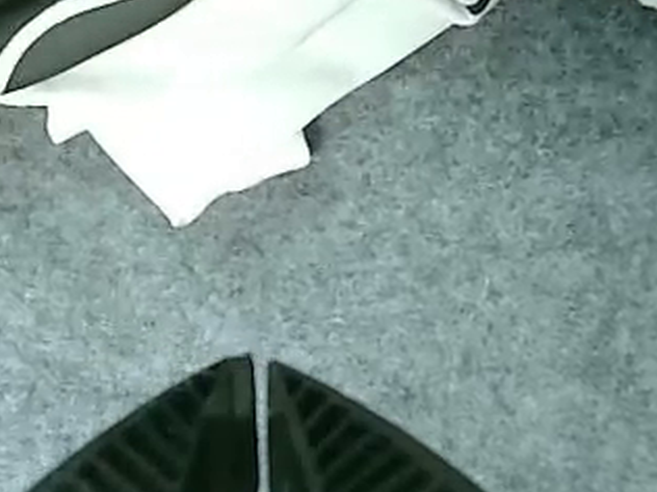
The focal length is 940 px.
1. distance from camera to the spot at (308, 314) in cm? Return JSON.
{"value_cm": 24.1}
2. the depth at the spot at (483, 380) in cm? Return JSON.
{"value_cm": 23.7}
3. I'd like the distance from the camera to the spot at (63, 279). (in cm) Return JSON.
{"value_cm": 25.1}
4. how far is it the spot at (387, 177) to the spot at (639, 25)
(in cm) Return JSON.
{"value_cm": 6.6}
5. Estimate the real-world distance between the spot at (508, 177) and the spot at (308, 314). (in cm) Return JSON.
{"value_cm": 6.1}
